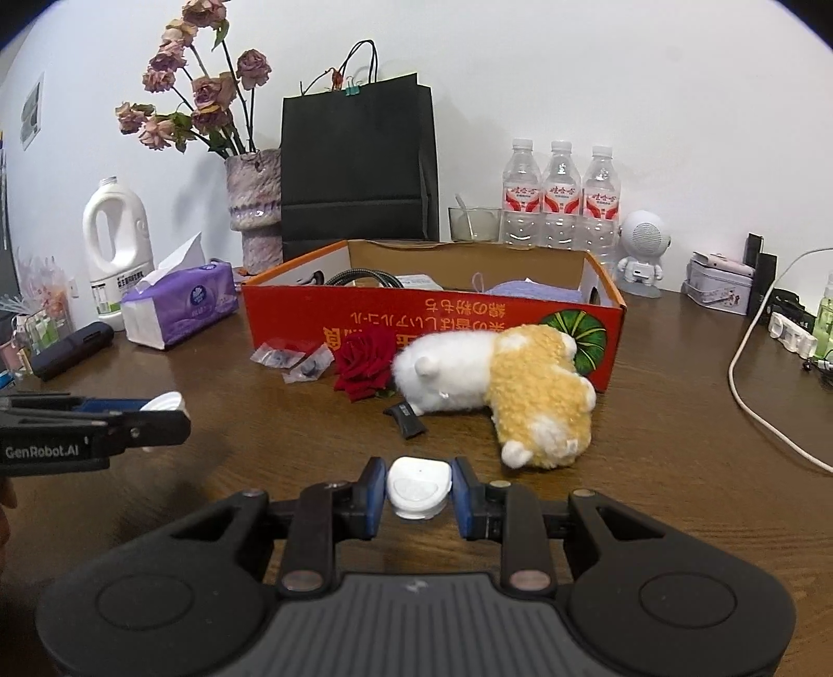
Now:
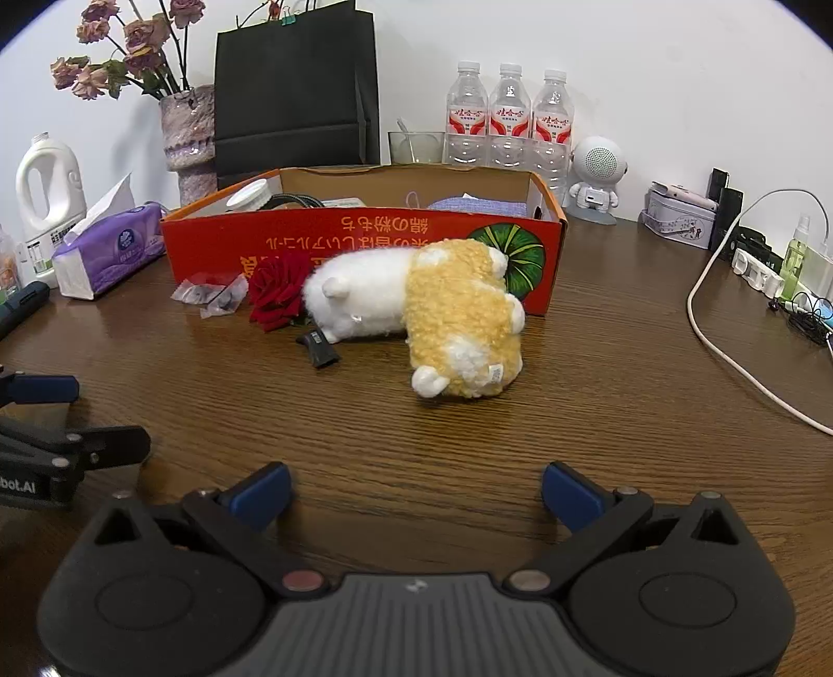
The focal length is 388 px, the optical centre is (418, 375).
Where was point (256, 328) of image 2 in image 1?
[342, 396]
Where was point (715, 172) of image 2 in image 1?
[750, 237]
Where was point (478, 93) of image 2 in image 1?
[531, 171]
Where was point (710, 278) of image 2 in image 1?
[749, 345]
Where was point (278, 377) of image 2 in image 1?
[369, 444]
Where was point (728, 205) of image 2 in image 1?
[763, 270]
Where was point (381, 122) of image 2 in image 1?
[441, 197]
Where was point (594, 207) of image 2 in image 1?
[641, 281]
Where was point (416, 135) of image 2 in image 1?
[473, 211]
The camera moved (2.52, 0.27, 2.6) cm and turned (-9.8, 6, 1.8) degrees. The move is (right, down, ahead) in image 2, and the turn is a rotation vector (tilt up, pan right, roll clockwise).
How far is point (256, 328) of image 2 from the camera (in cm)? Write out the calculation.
Same point in image 1: (342, 396)
Lens distortion: too large to triangulate
Estimated depth ≈ 25.4 cm
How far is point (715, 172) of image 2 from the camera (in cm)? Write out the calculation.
Same point in image 1: (750, 237)
Lens distortion: too large to triangulate
Estimated depth ≈ 43.2 cm
